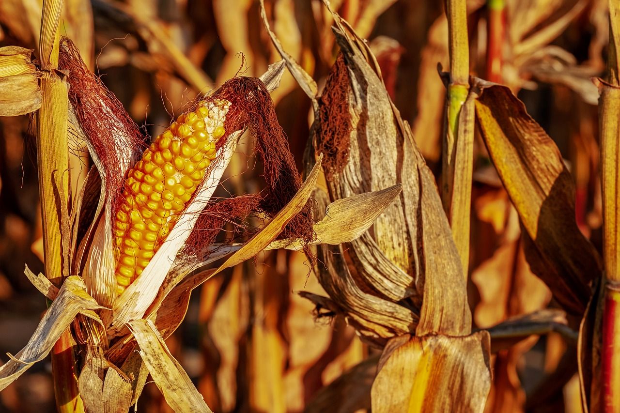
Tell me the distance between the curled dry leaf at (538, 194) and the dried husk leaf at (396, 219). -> Best guess: 14.3 cm.
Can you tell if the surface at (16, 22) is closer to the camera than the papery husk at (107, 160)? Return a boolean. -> false
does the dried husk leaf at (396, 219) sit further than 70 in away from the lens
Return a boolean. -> false
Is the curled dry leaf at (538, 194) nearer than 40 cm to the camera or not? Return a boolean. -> false
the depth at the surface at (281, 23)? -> 108.8 cm.
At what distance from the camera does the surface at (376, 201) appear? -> It's about 68.7 cm away.
